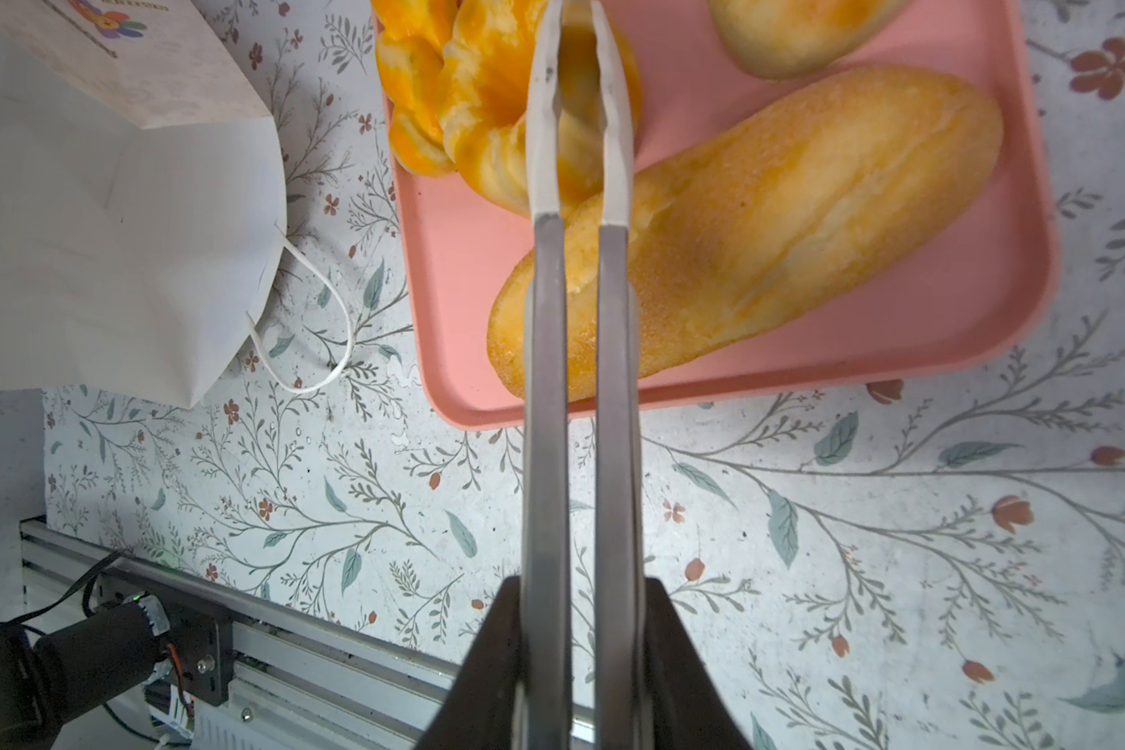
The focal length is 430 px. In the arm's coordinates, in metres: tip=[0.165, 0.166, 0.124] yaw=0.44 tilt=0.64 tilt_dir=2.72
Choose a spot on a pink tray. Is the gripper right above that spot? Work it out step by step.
Pink tray: pixel (953, 305)
Going straight down, the gripper lands at: (686, 478)
Gap right in the image ≈ 0.096 m
Gap up in the image ≈ 0.068 m
Image right, in the arm's axes = (cos(yaw), sin(yaw)) = (cos(0.44), sin(0.44)) = (0.905, 0.426)
Image up, in the arm's axes = (-sin(yaw), cos(yaw)) = (-0.426, 0.905)
Move = gap right * image right + gap up * image up = 0.096 * (0.905, 0.426) + 0.068 * (-0.426, 0.905) = (0.058, 0.102) m
Goal = tip + move = (0.165, 0.166) + (0.058, 0.102) = (0.223, 0.268) m
Length of the move = sqrt(0.058^2 + 0.102^2) = 0.117 m
Lined up (within 0.02 m)? 0.117 >= 0.02, so no
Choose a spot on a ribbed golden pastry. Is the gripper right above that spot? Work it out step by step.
Ribbed golden pastry: pixel (772, 216)
Going straight down, the gripper lands at: (686, 478)
Gap right in the image ≈ 0.038 m
Gap up in the image ≈ 0.092 m
Image right, in the arm's axes = (cos(yaw), sin(yaw)) = (cos(0.44), sin(0.44)) = (0.905, 0.426)
Image up, in the arm's axes = (-sin(yaw), cos(yaw)) = (-0.426, 0.905)
Move = gap right * image right + gap up * image up = 0.038 * (0.905, 0.426) + 0.092 * (-0.426, 0.905) = (-0.005, 0.099) m
Goal = tip + move = (0.165, 0.166) + (-0.005, 0.099) = (0.160, 0.265) m
Length of the move = sqrt((-0.005)^2 + 0.099^2) = 0.099 m
Lined up (within 0.02 m)? 0.099 >= 0.02, so no
